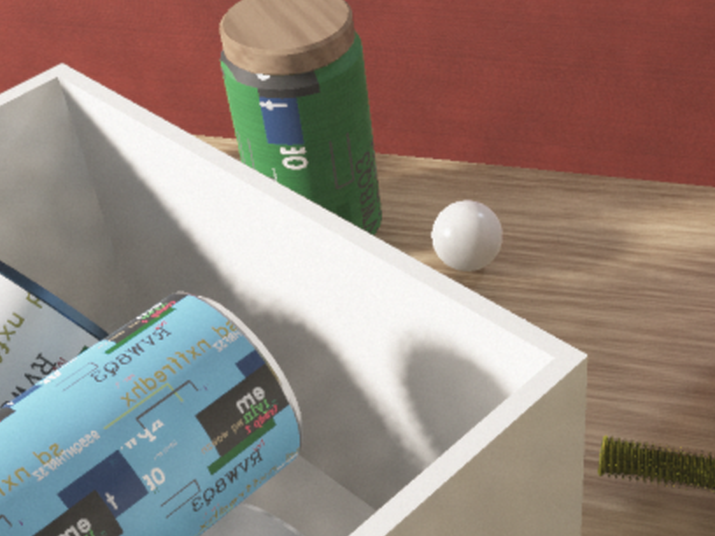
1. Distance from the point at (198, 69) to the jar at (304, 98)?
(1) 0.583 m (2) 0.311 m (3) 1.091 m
(1)
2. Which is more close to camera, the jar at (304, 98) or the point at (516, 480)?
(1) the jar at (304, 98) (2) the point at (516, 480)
(2)
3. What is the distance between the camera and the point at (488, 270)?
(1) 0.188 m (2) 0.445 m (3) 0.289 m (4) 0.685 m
(4)
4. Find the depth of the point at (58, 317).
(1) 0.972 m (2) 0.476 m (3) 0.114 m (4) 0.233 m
(2)
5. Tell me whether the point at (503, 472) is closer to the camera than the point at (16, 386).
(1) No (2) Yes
(2)
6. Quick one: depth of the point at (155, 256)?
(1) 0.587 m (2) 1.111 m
(1)
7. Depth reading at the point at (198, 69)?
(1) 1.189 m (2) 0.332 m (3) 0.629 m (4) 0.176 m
(1)
